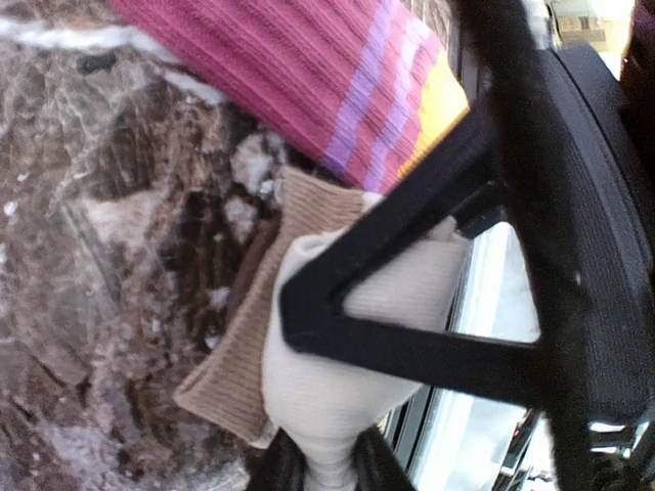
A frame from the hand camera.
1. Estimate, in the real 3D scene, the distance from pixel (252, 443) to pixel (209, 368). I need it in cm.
around 2.7 centimetres
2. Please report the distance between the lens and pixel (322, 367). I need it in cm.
around 7.3 centimetres
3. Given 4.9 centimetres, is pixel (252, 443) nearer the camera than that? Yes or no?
no
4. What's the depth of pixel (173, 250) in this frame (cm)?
around 7.3 centimetres
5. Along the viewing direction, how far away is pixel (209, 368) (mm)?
around 79 millimetres
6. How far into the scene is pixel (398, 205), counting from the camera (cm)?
around 6.6 centimetres
